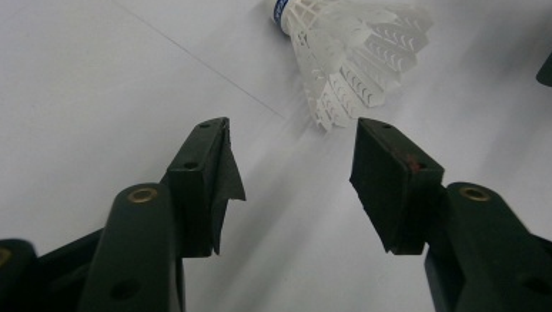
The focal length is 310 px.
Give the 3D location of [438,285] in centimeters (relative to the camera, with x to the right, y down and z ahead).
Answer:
(3.9, 3.1, 7.3)

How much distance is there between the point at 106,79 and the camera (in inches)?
7.03

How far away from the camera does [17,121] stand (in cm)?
14.7

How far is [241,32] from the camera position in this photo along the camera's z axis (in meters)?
0.253

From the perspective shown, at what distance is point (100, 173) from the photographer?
0.502ft

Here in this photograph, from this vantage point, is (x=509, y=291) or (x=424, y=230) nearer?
(x=509, y=291)

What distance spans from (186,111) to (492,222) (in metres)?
0.168

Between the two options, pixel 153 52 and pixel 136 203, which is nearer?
pixel 136 203

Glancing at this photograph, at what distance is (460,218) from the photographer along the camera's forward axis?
6.9 centimetres

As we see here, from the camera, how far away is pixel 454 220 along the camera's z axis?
7.1 centimetres

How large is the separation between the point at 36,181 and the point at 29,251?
0.097 m

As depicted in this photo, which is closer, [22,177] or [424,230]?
[424,230]

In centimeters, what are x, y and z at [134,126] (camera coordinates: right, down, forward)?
(-7.9, -1.7, 17.3)

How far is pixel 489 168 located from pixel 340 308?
0.194 metres

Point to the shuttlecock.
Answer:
(345,46)

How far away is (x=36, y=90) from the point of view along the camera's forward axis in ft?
0.519

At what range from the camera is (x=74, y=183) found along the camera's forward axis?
0.146 m

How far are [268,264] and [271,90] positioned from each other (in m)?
0.129
